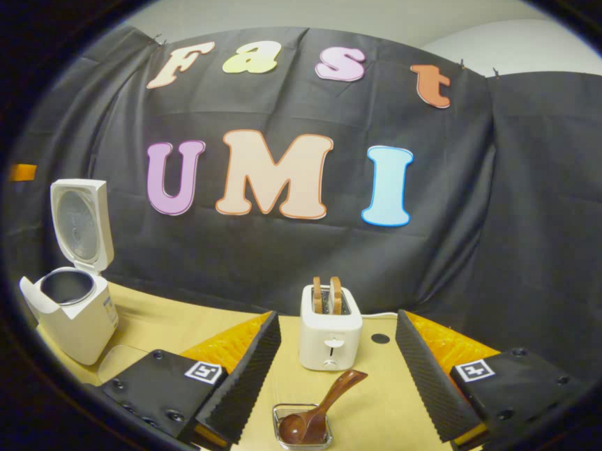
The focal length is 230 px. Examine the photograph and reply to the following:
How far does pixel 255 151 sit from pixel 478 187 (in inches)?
32.86

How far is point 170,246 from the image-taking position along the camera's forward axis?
71.4 centimetres

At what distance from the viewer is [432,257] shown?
67.4 cm

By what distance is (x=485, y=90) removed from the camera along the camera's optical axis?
0.655 meters

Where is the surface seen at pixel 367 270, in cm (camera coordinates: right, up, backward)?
(21.0, -16.5, -68.8)

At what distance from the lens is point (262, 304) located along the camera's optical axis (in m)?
0.749

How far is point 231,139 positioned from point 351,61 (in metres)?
0.634

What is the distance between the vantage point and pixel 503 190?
58.4 cm

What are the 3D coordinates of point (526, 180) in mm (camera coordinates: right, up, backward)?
(813, 197, -491)

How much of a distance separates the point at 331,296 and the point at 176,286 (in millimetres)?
617

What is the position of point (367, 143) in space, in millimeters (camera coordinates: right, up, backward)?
(220, 323, -706)

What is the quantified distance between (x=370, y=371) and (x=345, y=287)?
1.119ft

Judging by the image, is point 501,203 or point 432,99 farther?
point 432,99

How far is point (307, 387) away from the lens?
1.144ft

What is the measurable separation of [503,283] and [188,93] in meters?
1.377

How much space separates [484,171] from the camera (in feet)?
2.127

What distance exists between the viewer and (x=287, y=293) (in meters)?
0.740

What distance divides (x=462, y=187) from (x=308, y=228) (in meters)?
0.578

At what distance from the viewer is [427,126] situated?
0.691m

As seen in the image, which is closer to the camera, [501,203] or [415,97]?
[501,203]
